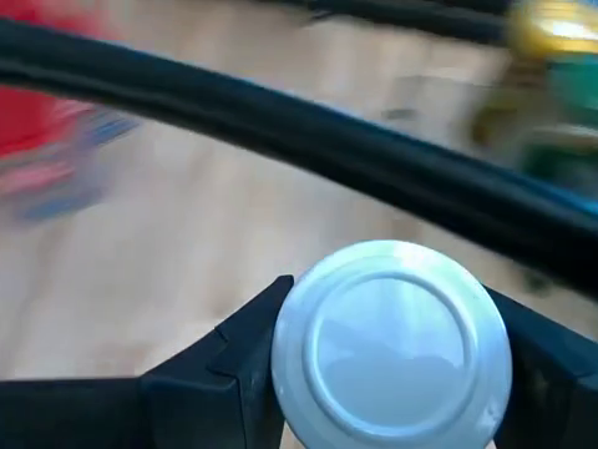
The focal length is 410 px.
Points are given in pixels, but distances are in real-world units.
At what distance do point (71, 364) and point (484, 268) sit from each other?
281 millimetres

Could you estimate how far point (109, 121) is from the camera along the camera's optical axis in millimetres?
360

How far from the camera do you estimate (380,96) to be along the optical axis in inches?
15.70

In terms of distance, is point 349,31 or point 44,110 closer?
point 44,110

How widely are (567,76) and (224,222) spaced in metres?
0.250

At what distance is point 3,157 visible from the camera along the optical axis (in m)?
0.248

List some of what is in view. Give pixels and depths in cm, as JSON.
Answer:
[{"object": "white-capped jar", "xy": [390, 348], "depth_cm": 6.9}]

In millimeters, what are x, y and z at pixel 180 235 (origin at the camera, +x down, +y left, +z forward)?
(8, 89, 317)

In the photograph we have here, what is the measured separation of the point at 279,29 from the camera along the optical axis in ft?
1.416

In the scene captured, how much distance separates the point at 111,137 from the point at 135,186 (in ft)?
0.176

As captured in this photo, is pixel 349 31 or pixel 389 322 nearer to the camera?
pixel 389 322

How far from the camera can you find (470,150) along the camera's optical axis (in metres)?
0.320

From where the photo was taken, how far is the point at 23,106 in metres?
0.257

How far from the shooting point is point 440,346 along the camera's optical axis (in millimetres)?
69

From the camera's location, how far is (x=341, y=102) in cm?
39.1

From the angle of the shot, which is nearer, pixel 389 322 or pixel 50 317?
pixel 389 322

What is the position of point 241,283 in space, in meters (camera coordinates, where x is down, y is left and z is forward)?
(0.044, 0.042, 0.302)

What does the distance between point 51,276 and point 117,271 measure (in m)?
0.043
